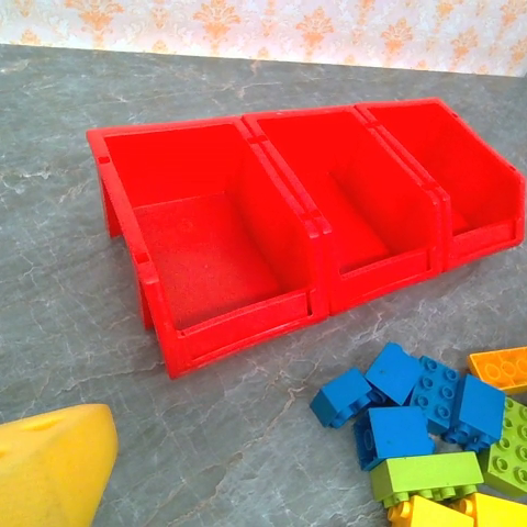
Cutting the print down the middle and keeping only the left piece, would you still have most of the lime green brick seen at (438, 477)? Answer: No
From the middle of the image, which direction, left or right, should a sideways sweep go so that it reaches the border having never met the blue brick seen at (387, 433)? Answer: Left
